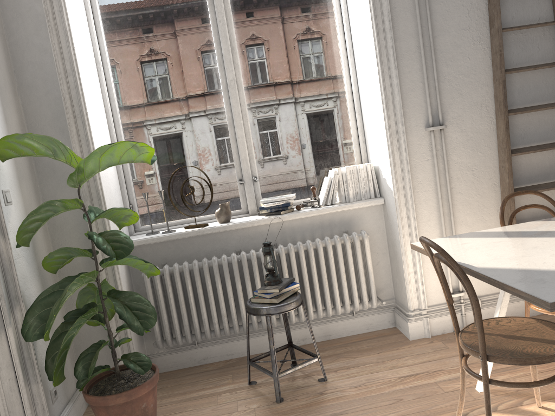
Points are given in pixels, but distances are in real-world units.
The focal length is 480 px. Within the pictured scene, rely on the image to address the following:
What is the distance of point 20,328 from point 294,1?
2686 mm

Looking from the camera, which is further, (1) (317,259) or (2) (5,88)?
(1) (317,259)

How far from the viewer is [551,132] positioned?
3166 mm

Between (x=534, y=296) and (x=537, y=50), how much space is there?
2237 millimetres

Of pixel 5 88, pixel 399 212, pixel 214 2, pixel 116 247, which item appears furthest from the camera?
pixel 214 2

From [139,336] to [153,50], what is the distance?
1.95 m

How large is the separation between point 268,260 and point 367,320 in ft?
3.43

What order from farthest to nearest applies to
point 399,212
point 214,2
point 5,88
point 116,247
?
point 214,2 > point 399,212 > point 5,88 > point 116,247

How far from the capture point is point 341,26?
3.43m

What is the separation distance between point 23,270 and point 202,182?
4.42ft

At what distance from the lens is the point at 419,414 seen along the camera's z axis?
233cm

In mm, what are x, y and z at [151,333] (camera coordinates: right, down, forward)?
(-862, 830, 3289)

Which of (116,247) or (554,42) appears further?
(554,42)

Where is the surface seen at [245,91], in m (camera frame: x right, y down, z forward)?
(-0.23, -0.86, 3.43)

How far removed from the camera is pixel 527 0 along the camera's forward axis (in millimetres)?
3060

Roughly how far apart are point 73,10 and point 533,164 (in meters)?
3.07

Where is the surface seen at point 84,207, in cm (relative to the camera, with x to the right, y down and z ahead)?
(-98, -2, 245)

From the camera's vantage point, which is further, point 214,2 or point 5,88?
point 214,2

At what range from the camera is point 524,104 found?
10.3 feet

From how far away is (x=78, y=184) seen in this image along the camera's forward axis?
2414 millimetres

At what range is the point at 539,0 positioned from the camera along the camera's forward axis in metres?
3.07

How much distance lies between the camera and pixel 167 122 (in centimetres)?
339

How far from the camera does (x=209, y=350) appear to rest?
332cm
